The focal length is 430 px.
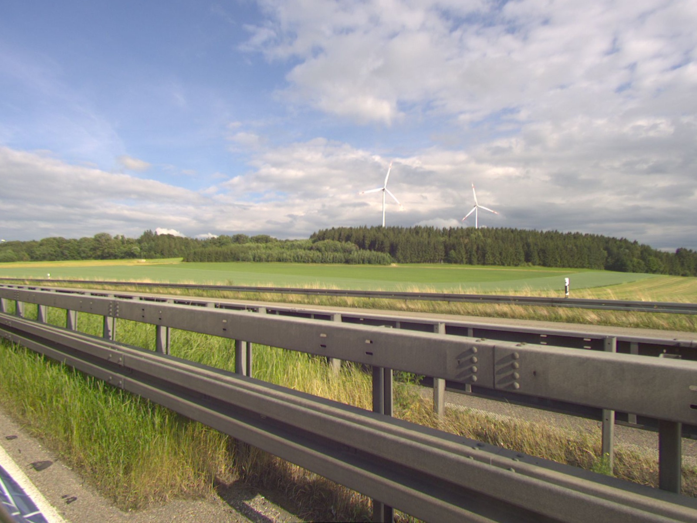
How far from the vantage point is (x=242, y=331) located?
11.9 metres

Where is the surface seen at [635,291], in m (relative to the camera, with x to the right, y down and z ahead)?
(8.68, 0.89, 13.30)

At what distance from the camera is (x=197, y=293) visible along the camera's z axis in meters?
28.6

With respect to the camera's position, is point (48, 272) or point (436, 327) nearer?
point (436, 327)

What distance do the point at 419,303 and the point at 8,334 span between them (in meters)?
14.1

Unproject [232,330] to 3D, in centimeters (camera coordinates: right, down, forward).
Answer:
(-326, 188, 1219)

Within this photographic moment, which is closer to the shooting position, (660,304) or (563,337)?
(563,337)

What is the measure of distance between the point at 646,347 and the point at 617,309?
15.8 feet

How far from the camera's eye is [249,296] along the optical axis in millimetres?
26003

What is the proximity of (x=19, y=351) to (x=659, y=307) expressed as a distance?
15.3 m

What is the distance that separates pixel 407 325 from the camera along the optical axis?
42.2 ft

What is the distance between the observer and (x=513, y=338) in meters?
10.4

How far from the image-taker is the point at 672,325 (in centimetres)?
1241

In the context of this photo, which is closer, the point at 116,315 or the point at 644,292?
the point at 116,315

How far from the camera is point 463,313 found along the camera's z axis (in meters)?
16.4

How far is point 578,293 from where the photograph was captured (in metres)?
14.8

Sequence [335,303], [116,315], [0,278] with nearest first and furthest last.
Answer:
[116,315], [335,303], [0,278]

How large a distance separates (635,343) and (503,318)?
5682 millimetres

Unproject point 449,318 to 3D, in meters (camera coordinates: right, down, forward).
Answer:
(3.41, 1.87, 14.75)

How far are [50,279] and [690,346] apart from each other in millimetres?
58488

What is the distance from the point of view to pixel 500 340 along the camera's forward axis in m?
10.2

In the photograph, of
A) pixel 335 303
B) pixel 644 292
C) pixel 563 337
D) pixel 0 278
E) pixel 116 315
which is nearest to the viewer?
pixel 116 315

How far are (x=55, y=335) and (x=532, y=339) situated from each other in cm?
936
